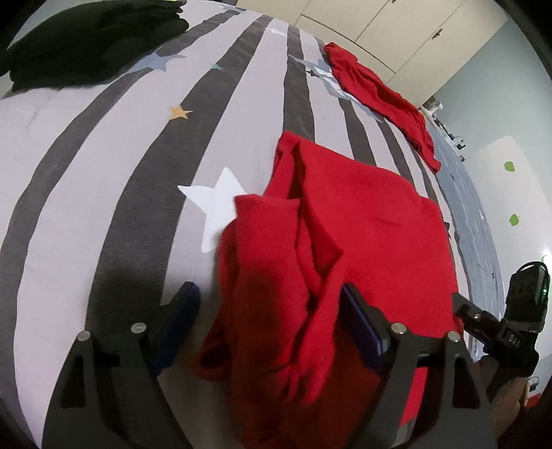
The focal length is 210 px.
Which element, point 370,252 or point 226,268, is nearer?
point 226,268

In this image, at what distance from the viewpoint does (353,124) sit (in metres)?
0.28

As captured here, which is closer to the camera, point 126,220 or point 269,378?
point 269,378

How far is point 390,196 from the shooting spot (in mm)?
164

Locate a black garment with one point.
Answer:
(86, 45)

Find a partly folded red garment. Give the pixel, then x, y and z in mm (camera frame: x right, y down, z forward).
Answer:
(362, 214), at (68, -8, 147)

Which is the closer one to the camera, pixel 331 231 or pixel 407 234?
pixel 331 231

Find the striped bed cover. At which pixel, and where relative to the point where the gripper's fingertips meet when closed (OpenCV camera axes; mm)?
(103,165), offset (-114, -75, -24)

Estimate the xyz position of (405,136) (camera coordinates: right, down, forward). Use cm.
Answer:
(31.3, -20.5, 38.6)

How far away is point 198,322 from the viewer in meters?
0.10

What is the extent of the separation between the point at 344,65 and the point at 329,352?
0.55m

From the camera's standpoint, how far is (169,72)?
168 mm

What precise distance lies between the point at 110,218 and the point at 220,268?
74mm

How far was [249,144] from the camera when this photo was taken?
0.540 feet

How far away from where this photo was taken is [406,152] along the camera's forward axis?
0.34 m

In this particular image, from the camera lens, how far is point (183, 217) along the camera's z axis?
119mm

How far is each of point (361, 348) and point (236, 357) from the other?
2.24 inches

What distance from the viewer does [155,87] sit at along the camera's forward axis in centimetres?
15.2

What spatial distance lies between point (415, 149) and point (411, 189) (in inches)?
12.43

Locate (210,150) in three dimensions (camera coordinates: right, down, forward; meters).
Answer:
(-0.045, -0.055, 0.146)
